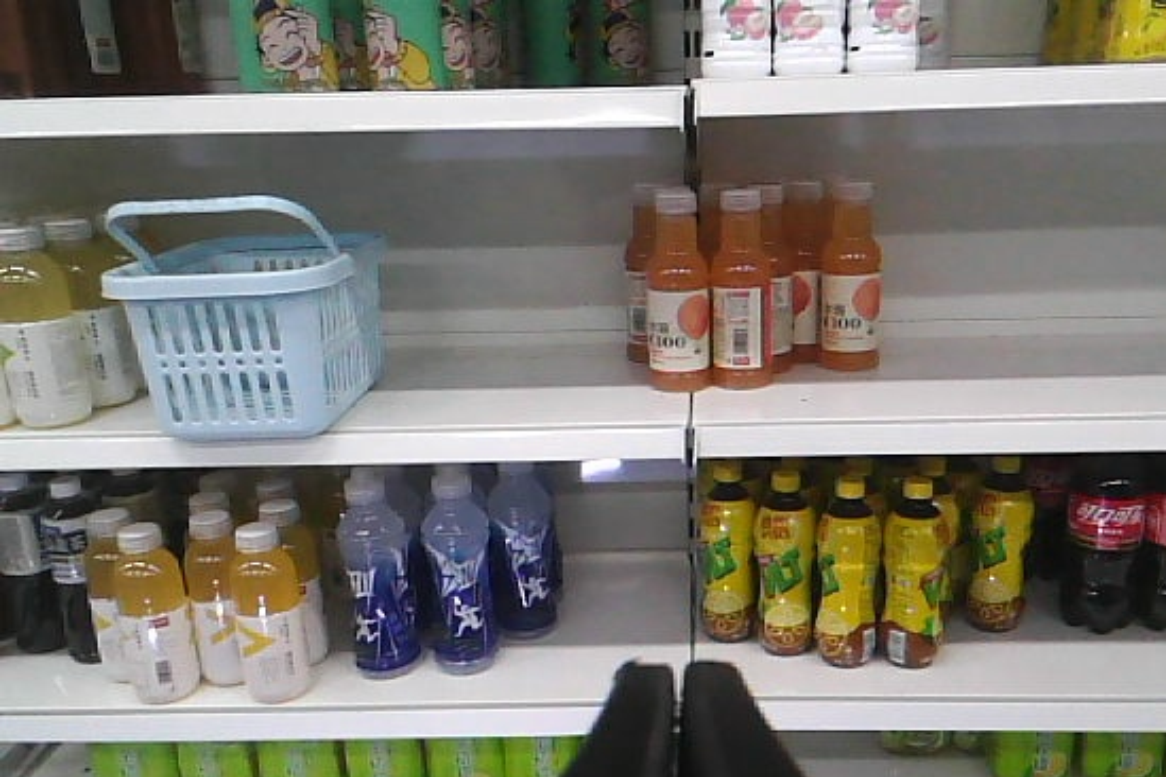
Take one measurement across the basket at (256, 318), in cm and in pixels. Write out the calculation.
Real span: about 24.3 cm
Opposite edges: (130, 318), (379, 318)
Span in the image = 379 - 130 = 249 px
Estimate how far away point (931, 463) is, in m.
1.09
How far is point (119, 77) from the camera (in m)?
1.12
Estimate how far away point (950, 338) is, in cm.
126.2
